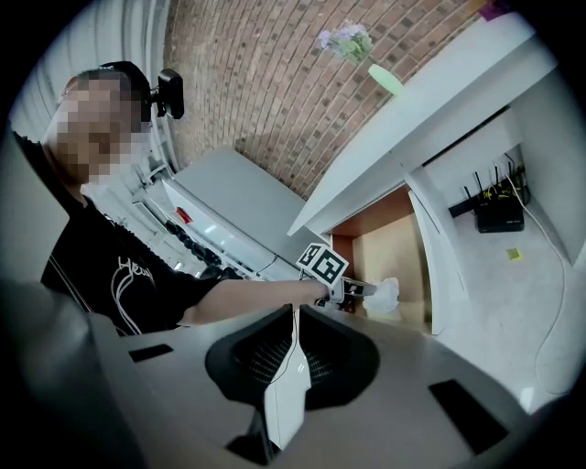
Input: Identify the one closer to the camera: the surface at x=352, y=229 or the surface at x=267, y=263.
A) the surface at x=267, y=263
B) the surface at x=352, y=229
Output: B) the surface at x=352, y=229
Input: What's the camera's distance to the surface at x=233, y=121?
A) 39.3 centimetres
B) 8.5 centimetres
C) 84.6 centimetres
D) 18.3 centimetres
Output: C) 84.6 centimetres
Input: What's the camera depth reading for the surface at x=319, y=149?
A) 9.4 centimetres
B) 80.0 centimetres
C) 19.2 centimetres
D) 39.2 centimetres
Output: B) 80.0 centimetres
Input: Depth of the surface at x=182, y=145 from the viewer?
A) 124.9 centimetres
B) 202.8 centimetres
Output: A) 124.9 centimetres
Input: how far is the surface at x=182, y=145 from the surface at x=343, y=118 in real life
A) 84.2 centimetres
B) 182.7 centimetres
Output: B) 182.7 centimetres
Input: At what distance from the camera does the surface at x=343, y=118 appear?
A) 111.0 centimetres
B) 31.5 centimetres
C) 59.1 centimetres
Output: C) 59.1 centimetres
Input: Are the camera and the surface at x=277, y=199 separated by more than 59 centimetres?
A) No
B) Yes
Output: B) Yes
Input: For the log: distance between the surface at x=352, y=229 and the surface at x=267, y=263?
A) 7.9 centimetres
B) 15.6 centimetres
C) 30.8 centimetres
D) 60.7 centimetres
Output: D) 60.7 centimetres
